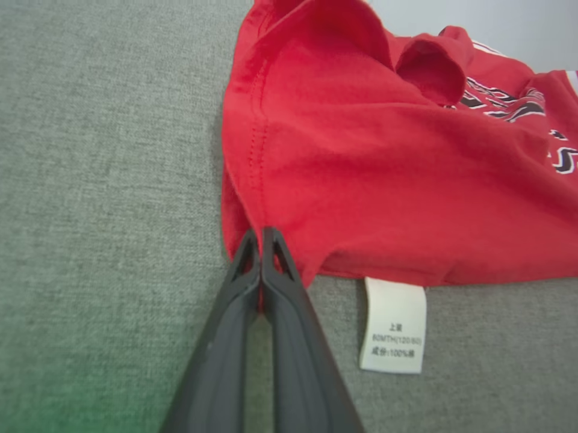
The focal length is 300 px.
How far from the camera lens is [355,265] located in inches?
4.55

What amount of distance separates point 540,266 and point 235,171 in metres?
0.157

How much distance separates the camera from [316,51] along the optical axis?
16.2 cm

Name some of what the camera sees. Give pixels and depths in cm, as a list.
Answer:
- white care label (392, 327): 10.9 cm

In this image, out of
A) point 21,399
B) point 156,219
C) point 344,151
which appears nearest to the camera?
point 21,399

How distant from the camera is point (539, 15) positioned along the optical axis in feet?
1.861

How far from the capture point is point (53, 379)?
0.067 meters

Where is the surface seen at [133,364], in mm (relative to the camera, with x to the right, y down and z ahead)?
(-42, 40, 76)

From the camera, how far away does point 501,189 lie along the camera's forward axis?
162 mm

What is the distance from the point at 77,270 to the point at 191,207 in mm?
39

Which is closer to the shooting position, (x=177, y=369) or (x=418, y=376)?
(x=177, y=369)

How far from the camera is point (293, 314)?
6.9 cm

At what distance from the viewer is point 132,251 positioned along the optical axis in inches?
3.42

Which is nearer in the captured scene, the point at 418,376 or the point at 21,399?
the point at 21,399

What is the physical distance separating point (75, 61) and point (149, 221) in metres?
0.084

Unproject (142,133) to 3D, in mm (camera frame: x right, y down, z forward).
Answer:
(-56, -32, 107)

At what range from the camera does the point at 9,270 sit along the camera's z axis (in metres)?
0.072

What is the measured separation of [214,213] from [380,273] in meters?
0.068
